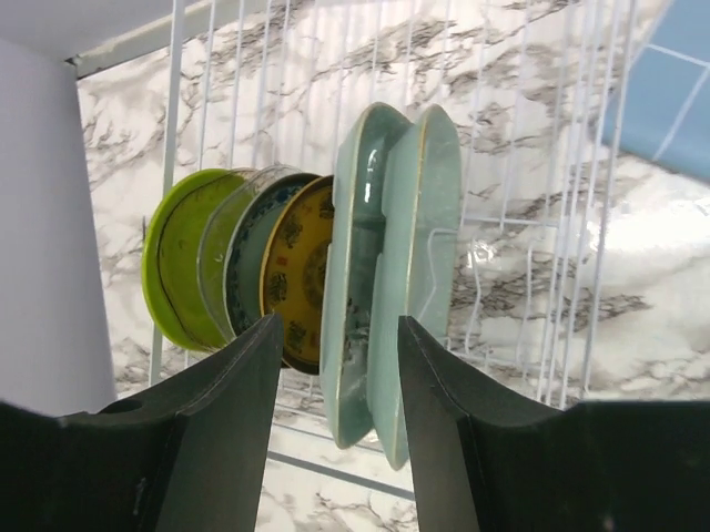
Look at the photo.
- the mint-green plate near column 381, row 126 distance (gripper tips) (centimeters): 14
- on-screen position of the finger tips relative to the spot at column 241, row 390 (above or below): above
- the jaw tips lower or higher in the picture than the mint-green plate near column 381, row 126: lower
